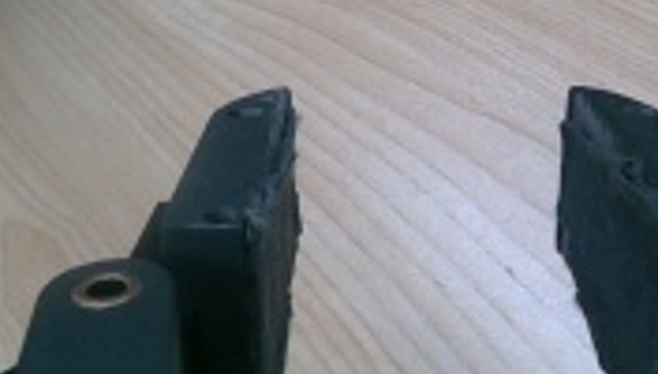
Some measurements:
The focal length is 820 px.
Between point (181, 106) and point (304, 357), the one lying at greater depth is point (181, 106).
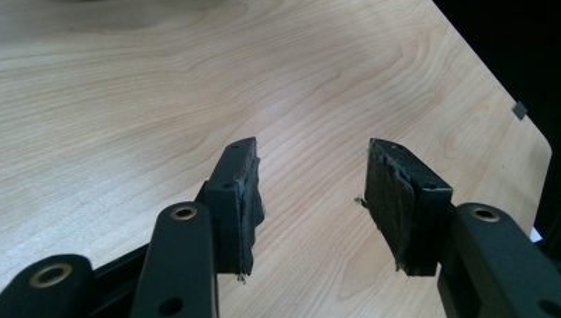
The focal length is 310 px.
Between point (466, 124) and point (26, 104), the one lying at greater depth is point (466, 124).
